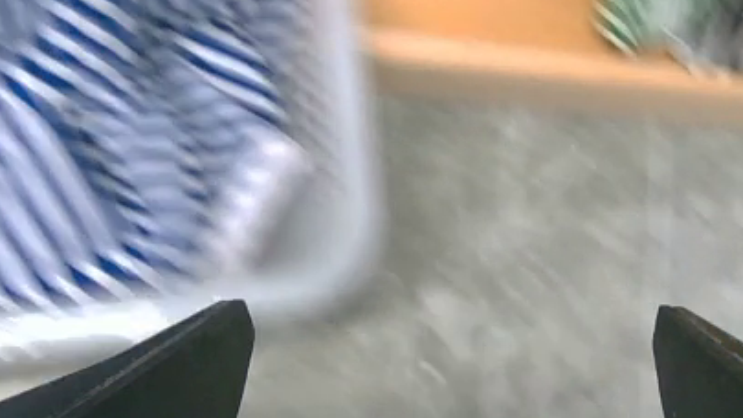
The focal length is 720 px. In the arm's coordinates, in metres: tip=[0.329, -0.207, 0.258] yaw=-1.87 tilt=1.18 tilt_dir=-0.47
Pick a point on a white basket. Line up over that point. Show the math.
White basket: pixel (318, 264)
Going straight down, the gripper lands at: (291, 381)
Offset right in the image ≈ -0.007 m, ignoring height (the point only appears right of the landing spot because of the viewpoint)
Offset up in the image ≈ 0.040 m
Image right, in the arm's axes = (cos(yaw), sin(yaw)) = (cos(-1.87), sin(-1.87)) = (-0.295, -0.956)
Image up, in the arm's axes = (-sin(yaw), cos(yaw)) = (0.956, -0.295)
Move = offset right × image right + offset up × image up = -0.007 × (-0.295, -0.956) + 0.040 × (0.956, -0.295) = (0.040, -0.005) m
Goal = tip + move = (0.329, -0.207) + (0.040, -0.005) = (0.369, -0.212) m
Length of the move = √(0.040² + (-0.005)²) = 0.040 m
Lined up to begin with (within 0.02 m)? 0.040 ≥ 0.02, so no
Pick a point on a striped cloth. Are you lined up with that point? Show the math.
Striped cloth: pixel (101, 4)
Going straight down, the gripper lands at: (291, 381)
Offset right in the image ≈ -0.092 m
Offset up in the image ≈ 0.115 m
Image right, in the arm's axes = (cos(yaw), sin(yaw)) = (cos(-1.87), sin(-1.87)) = (-0.295, -0.956)
Image up, in the arm's axes = (-sin(yaw), cos(yaw)) = (0.956, -0.295)
Move = offset right × image right + offset up × image up = -0.092 × (-0.295, -0.956) + 0.115 × (0.956, -0.295) = (0.137, 0.054) m
Goal = tip + move = (0.329, -0.207) + (0.137, 0.054) = (0.466, -0.153) m
Length of the move = √(0.137² + 0.054²) = 0.147 m
Lined up (within 0.02 m)? 0.147 ≥ 0.02, so no
